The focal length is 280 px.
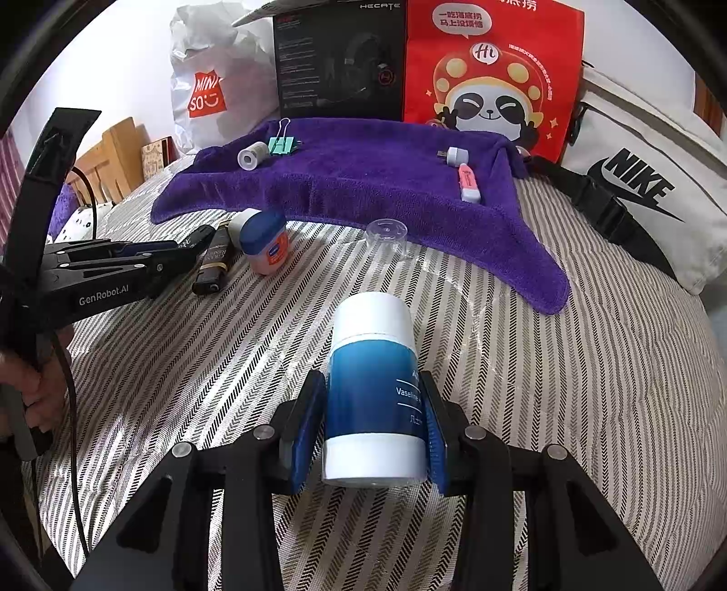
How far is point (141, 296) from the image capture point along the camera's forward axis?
0.142m

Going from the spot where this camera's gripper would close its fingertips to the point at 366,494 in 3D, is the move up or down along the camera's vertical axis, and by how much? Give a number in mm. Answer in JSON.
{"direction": "down", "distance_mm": 37}

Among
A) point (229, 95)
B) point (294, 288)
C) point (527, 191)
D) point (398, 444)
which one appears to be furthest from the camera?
point (229, 95)

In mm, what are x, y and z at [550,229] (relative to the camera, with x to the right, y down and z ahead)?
(170, -74, 215)

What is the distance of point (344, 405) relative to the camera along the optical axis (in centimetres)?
8.6

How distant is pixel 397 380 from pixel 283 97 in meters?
0.475

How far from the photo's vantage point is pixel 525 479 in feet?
0.194

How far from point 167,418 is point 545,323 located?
220mm

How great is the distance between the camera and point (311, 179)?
0.603ft

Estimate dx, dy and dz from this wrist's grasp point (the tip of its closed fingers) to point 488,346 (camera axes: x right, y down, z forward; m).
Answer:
(0.062, -0.017, 0.009)

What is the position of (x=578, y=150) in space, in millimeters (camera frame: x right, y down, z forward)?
(276, -210, 247)

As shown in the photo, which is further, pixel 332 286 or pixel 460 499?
pixel 332 286

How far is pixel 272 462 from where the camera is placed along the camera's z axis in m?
0.065

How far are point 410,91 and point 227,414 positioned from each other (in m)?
0.402

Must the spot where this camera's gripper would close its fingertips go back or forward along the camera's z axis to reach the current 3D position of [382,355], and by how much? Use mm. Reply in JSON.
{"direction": "back", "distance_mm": 34}

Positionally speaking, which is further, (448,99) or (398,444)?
(448,99)

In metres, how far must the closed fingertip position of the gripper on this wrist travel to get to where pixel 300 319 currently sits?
0.054

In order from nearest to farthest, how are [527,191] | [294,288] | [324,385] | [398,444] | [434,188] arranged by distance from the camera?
[398,444], [324,385], [294,288], [434,188], [527,191]

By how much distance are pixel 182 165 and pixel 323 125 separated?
0.876 ft

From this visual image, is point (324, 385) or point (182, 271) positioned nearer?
point (324, 385)

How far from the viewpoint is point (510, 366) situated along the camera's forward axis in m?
0.129

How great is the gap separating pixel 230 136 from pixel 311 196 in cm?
33.9

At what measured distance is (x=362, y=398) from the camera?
8.6 cm

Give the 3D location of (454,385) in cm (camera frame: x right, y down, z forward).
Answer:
(4.0, 3.6, 12.5)

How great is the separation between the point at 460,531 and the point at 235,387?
122 millimetres

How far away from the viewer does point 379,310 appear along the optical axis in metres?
0.108

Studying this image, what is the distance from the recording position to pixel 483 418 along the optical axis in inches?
4.48
